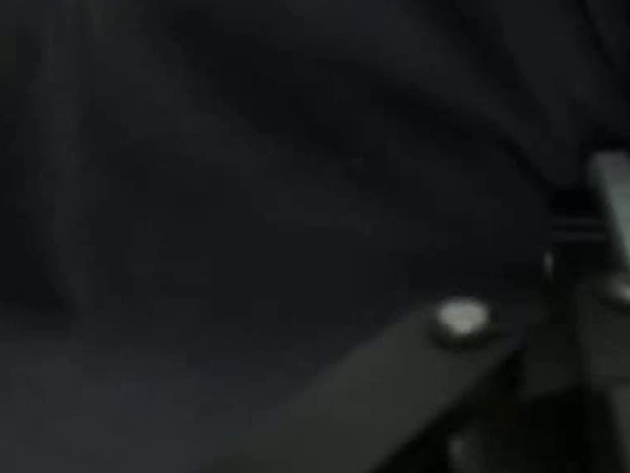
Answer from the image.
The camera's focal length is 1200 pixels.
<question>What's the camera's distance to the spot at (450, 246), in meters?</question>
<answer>Around 0.170 meters</answer>
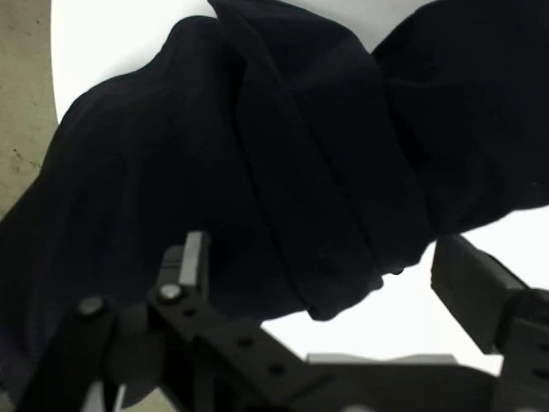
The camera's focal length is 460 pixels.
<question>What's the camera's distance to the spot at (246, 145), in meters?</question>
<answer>Around 0.171 meters</answer>
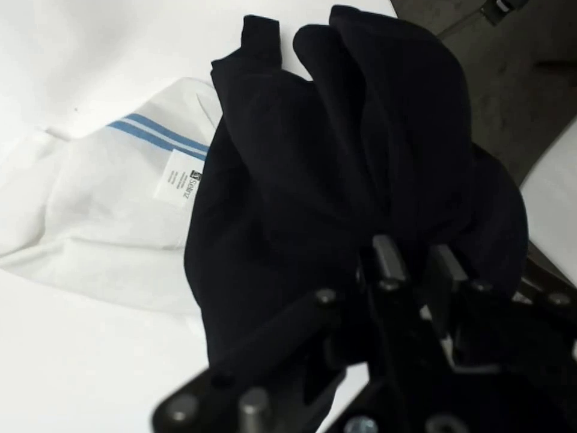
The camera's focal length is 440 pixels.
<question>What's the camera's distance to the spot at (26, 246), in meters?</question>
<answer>Around 0.420 meters</answer>
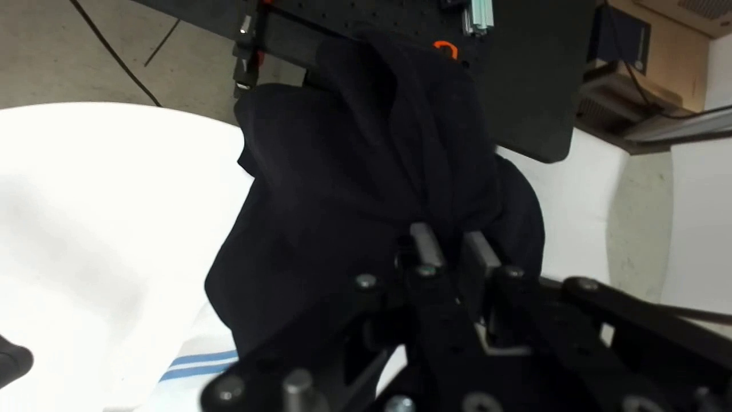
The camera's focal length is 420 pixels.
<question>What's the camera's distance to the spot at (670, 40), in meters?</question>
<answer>Around 1.231 meters</answer>
